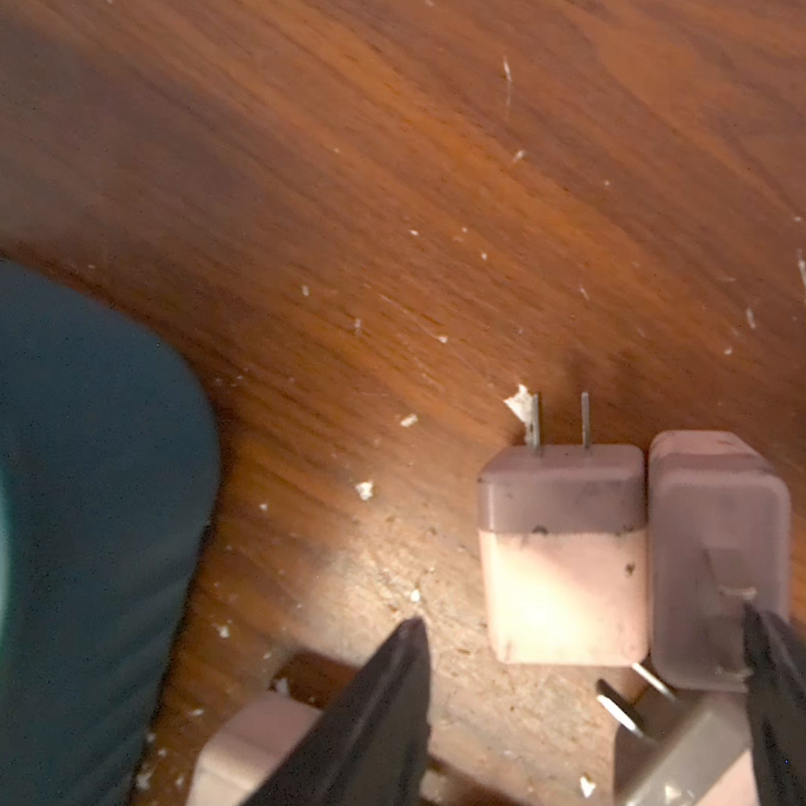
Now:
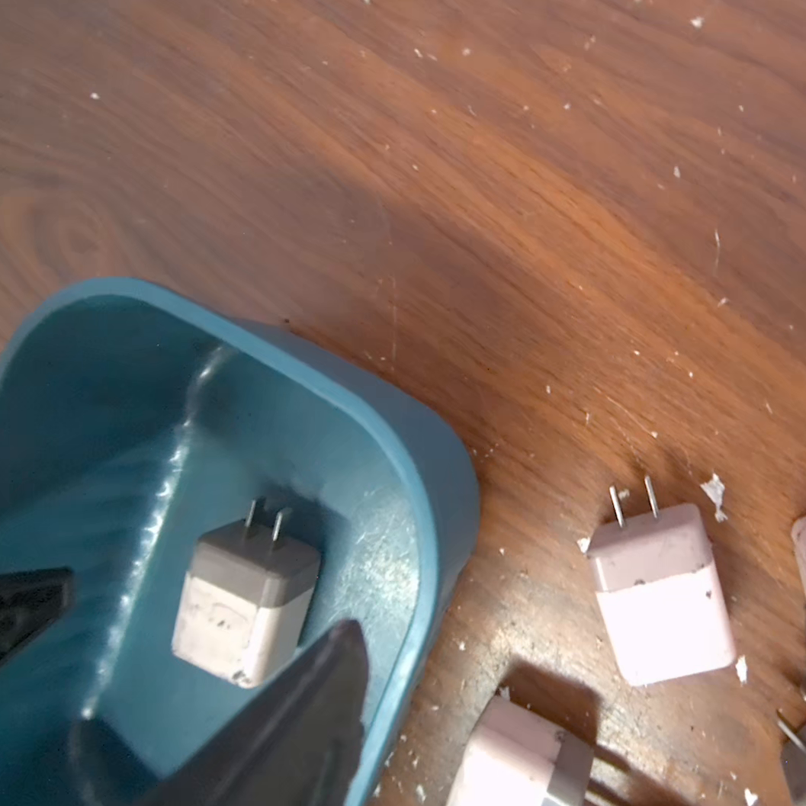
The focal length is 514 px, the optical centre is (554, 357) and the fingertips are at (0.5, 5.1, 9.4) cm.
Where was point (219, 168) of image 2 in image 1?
out of view
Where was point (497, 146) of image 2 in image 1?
out of view
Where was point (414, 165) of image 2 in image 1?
out of view
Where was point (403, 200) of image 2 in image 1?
[97, 47]
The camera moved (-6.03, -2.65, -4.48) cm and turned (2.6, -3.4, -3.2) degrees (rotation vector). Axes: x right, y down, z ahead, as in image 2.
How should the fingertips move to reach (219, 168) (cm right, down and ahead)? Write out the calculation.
Same point in image 1: out of view, so can't triangulate
Depth ≈ 22.7 cm
Right of the camera ≈ -14.9 cm
Down from the camera ≈ -7.8 cm
Offset = (right, down, depth) − fingertips = (-14.9, -7.8, 22.7) − (0.5, 5.1, 9.4) = (-15.4, -12.9, 13.3) cm
If I closed now, would that point be between the fingertips? no
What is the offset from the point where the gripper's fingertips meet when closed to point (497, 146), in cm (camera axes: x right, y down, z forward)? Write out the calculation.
Same point in image 1: out of view, so can't triangulate
Depth ≈ 20.2 cm
Right of the camera ≈ -2.3 cm
Down from the camera ≈ -7.7 cm
Offset = (right, down, depth) − fingertips = (-2.3, -7.7, 20.2) − (0.5, 5.1, 9.4) = (-2.8, -12.8, 10.8) cm
If I closed now, would that point be between the fingertips? no
